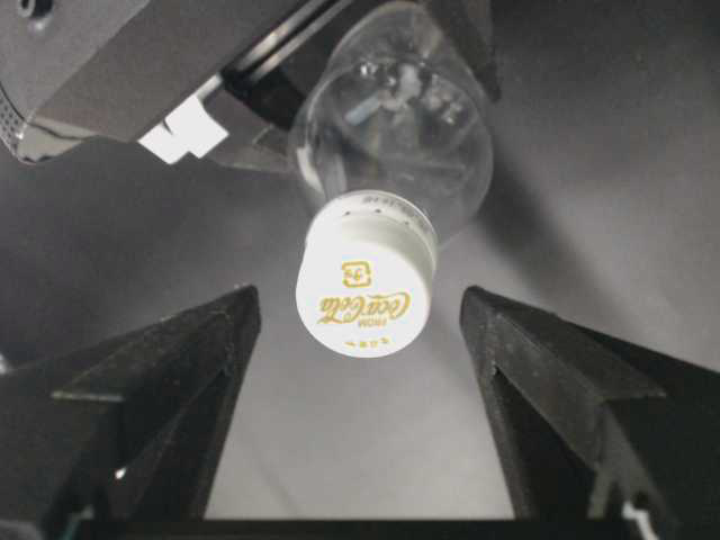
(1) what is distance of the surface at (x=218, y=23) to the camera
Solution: 14.8 centimeters
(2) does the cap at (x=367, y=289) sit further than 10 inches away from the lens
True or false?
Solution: false
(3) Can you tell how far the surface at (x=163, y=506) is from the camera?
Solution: 11.6 centimeters
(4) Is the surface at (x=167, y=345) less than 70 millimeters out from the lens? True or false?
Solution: false
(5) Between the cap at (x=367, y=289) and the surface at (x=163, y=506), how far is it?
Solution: 6.7 centimeters
